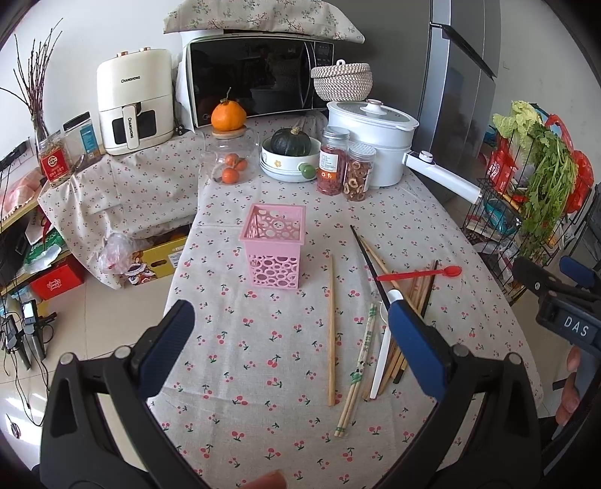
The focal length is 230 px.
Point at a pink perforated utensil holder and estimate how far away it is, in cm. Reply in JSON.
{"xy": [268, 258], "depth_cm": 28.9}
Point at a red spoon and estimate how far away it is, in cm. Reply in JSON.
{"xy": [451, 270], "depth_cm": 34.6}
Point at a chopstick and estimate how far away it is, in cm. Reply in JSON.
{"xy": [332, 304], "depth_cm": 30.8}
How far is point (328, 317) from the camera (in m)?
0.30
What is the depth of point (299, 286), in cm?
33.8
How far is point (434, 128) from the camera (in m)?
0.56
